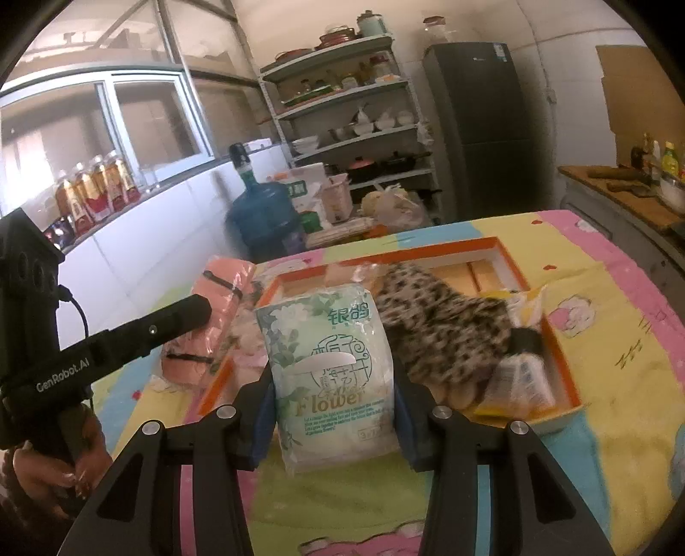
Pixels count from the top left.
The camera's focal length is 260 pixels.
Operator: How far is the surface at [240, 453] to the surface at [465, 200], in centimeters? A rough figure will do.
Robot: 201cm
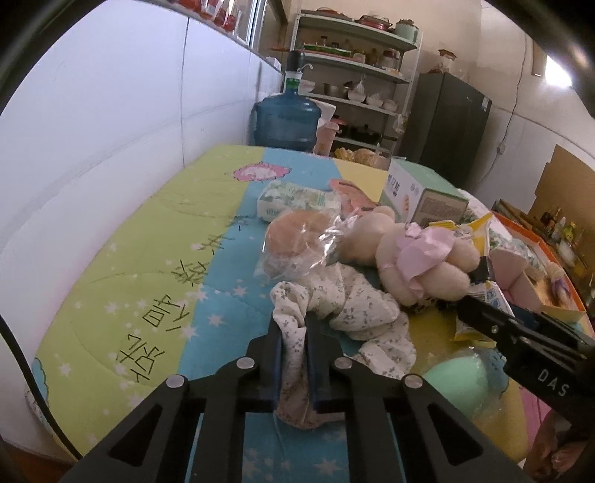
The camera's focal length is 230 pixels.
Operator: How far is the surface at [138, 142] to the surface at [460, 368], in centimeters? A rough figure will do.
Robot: 35cm
